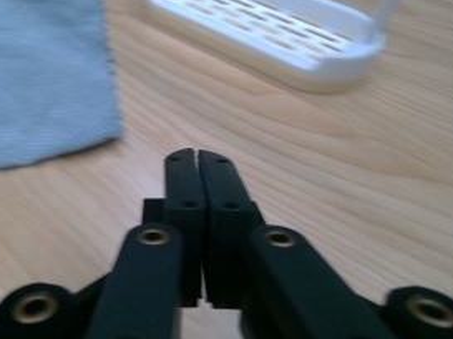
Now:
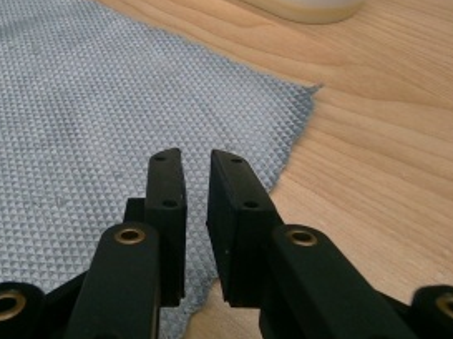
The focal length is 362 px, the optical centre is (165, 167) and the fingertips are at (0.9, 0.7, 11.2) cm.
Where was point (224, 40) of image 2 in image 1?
[236, 108]
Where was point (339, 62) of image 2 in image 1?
[347, 134]
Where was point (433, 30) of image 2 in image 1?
[434, 105]
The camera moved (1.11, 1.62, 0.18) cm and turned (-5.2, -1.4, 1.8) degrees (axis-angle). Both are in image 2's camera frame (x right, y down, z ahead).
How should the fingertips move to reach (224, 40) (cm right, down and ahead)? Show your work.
Same point in image 1: (236, 108)
Lens distortion: small
Without the rotation = (236, 108) rotated by (5.2, 1.4, -1.8) degrees = (244, 71)
Shift in y = 71 - 40 = 31 px
Pixels from centre = 71 - 167 = -96 px
Depth = (focal length * move down - pixels from centre * move ahead) / shift = (362 * 1.62 - (-96) * 0.18) / 31 = (586.44 - (-17.28)) / 31 = 603.72 / 31 = 19.5 cm
Right of the camera = (x - centre x) * depth / focal length = (224 - 165) * 19.5 / 362 = 3.2 cm
Down from the camera = (y - centre y) * depth / focal length = (40 - 167) * 19.5 / 362 = -6.8 cm
From the fingertips = (right, down, depth) - fingertips = (3.2, -6.8, 19.5) - (0.9, 0.7, 11.2) = (2.3, -7.5, 8.3) cm
Between the fingers? no
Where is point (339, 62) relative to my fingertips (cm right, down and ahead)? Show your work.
Same point in image 1: (347, 134)
Lens distortion: small
Without the rotation = (347, 134) rotated by (5.2, 1.4, -1.8) degrees = (359, 94)
Shift in y = 94 - 62 = 32 px
Pixels from centre = 94 - 167 = -73 px
Depth = (focal length * move down - pixels from centre * move ahead) / shift = (362 * 1.62 - (-73) * 0.18) / 32 = (586.44 - (-13.14)) / 32 = 599.58 / 32 = 18.7 cm
Right of the camera = (x - centre x) * depth / focal length = (339 - 165) * 18.7 / 362 = 9.0 cm
Down from the camera = (y - centre y) * depth / focal length = (62 - 167) * 18.7 / 362 = -5.4 cm
From the fingertips = (right, down, depth) - fingertips = (9.0, -5.4, 18.7) - (0.9, 0.7, 11.2) = (8.1, -6.1, 7.5) cm
Between the fingers? no
